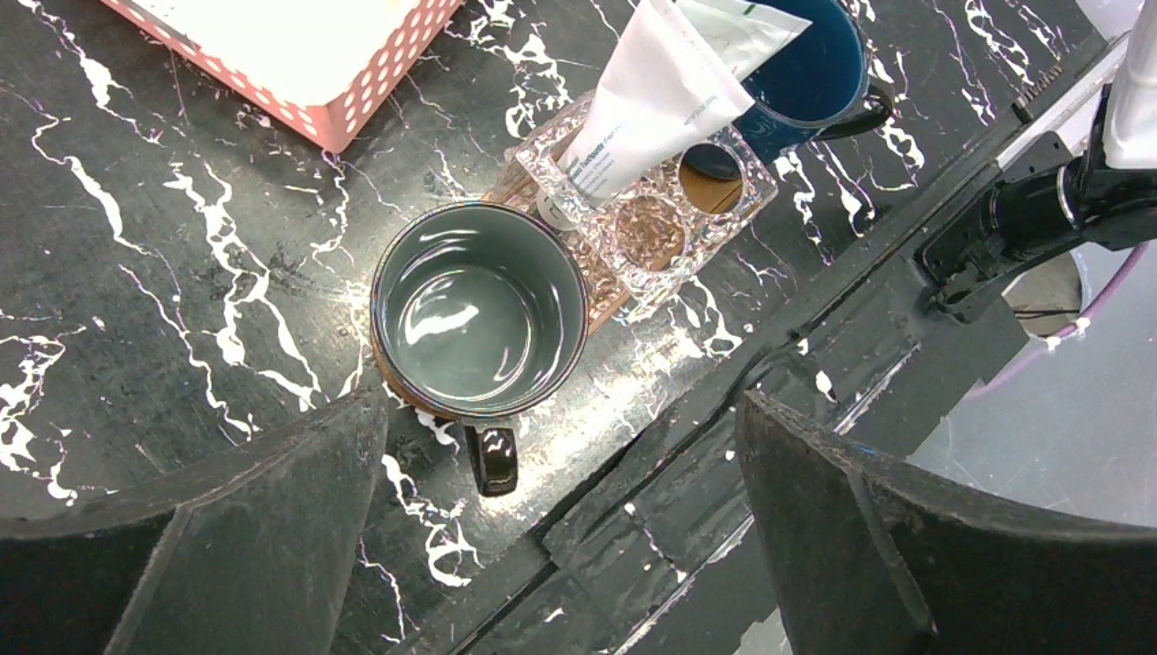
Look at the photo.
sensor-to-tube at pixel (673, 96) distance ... 7.9 inches
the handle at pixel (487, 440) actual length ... 1.2 inches
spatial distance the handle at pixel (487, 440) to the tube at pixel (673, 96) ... 5.9 inches
